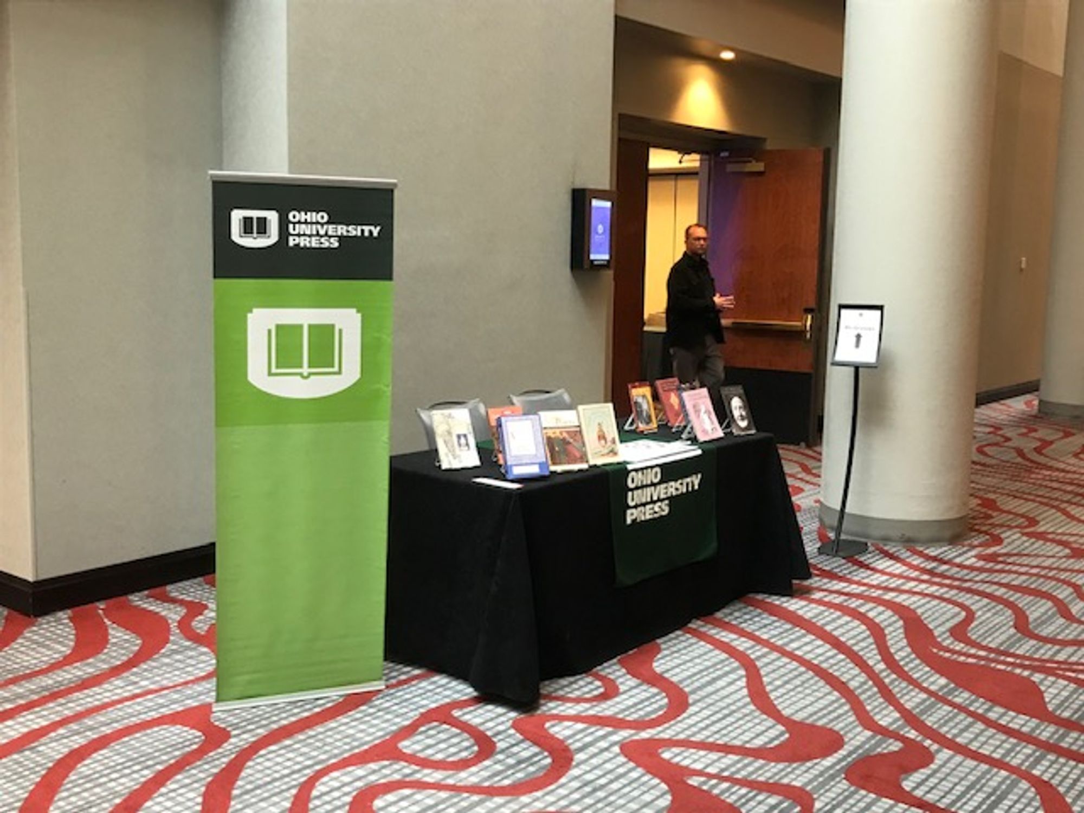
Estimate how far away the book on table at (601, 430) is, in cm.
434.0
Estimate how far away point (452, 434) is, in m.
4.176
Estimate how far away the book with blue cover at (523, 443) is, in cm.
404.7
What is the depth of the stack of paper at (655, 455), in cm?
458.2
